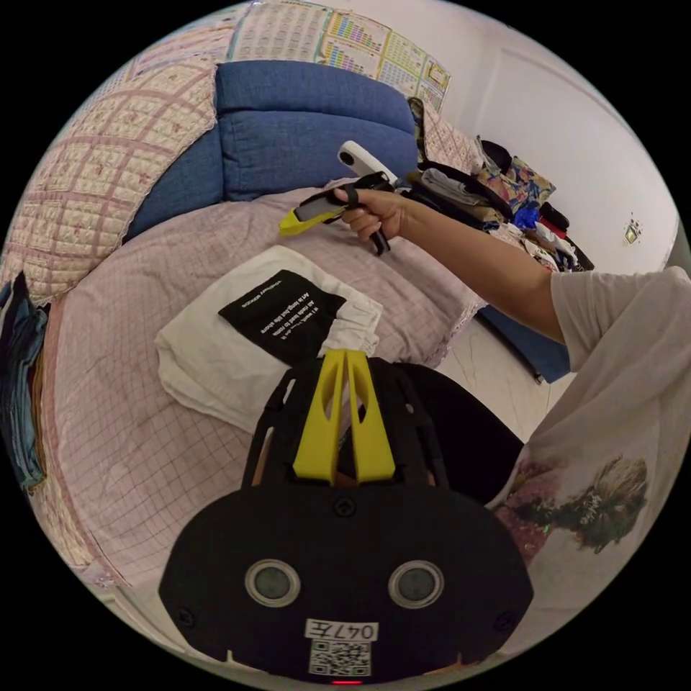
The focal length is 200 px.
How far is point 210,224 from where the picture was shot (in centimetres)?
55.9

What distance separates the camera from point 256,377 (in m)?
0.323

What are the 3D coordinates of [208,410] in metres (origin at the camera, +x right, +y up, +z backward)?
(-0.232, -0.094, -0.278)

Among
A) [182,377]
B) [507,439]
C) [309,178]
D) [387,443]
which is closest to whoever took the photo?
[387,443]

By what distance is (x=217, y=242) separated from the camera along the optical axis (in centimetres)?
51.0

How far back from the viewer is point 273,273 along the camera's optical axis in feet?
1.439

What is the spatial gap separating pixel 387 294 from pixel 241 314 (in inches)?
13.89

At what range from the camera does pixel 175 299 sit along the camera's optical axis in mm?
377

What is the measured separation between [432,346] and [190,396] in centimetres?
53.8

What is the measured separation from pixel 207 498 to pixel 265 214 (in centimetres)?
87.8

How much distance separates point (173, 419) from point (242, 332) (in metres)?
0.202

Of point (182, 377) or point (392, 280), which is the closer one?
point (182, 377)

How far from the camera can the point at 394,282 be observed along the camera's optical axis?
54.2cm

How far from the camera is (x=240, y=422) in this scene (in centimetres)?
28.4

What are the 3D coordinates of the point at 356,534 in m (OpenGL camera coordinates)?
(0.002, -0.048, -0.040)

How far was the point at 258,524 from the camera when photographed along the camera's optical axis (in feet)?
0.134

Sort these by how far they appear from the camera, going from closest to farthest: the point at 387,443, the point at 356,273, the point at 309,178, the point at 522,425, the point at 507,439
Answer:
the point at 387,443 → the point at 507,439 → the point at 356,273 → the point at 309,178 → the point at 522,425

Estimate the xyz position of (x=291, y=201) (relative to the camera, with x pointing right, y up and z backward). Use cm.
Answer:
(-25.8, 67.1, -73.0)

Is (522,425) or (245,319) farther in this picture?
(522,425)

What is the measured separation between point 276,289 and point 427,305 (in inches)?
15.42

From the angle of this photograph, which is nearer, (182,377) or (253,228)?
(182,377)

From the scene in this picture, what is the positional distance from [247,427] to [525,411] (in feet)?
7.242

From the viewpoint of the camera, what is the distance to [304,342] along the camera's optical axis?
342 mm
